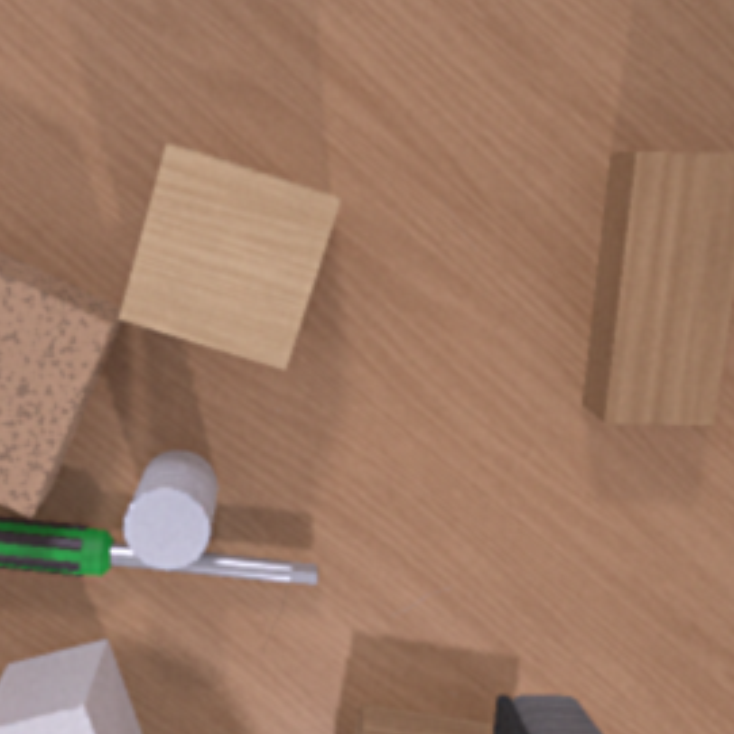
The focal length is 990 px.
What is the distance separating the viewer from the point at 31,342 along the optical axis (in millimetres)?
304

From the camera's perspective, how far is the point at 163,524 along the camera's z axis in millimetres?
307

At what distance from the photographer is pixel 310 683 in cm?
37.1

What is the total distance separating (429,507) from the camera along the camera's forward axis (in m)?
0.361

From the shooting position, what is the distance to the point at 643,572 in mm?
373

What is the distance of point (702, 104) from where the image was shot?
0.341 meters

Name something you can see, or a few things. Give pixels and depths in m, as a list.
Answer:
- cube (228, 255): 0.286 m
- cylinder (171, 510): 0.306 m
- screwdriver (96, 553): 0.335 m

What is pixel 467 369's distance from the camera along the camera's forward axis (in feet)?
1.154
